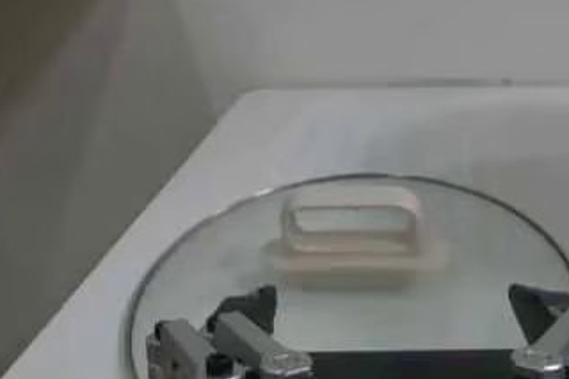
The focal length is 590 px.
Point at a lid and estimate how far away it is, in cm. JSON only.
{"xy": [392, 257], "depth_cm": 36.0}
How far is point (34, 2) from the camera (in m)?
0.714
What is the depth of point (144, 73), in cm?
74.3
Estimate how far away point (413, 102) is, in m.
0.672
